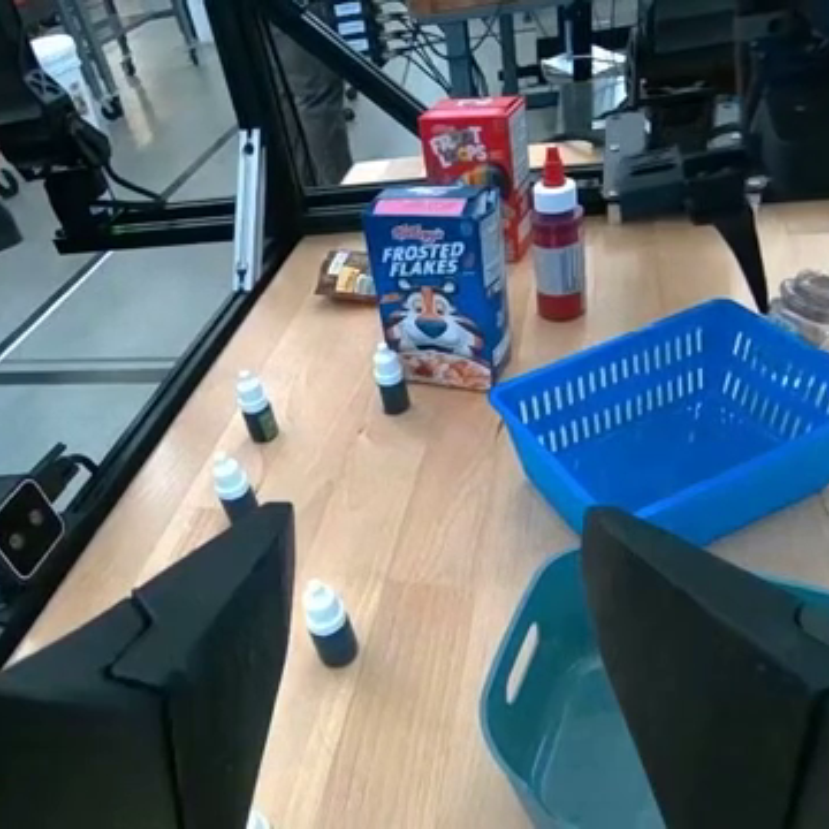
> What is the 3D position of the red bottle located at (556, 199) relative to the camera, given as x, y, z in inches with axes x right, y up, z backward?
[4.5, 5.4, -18.9]
